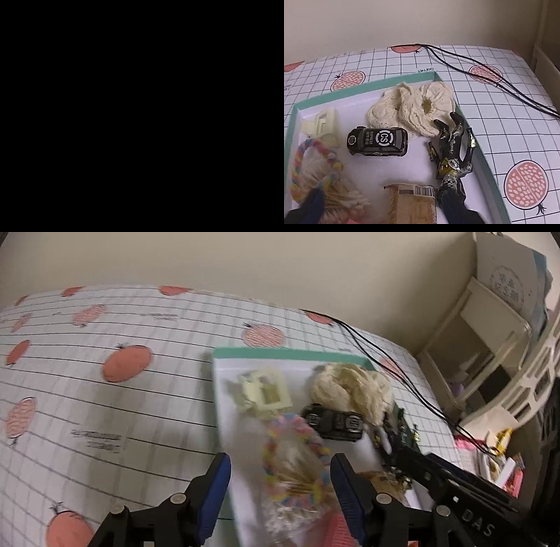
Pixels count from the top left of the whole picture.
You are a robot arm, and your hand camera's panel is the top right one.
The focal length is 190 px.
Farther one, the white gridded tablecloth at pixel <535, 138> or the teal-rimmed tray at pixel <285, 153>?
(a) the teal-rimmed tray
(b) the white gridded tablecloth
b
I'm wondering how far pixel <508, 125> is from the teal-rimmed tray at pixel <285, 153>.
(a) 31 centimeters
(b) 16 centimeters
a
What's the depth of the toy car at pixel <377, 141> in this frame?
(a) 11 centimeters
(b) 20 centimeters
b
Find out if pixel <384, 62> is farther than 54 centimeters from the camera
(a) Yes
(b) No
b
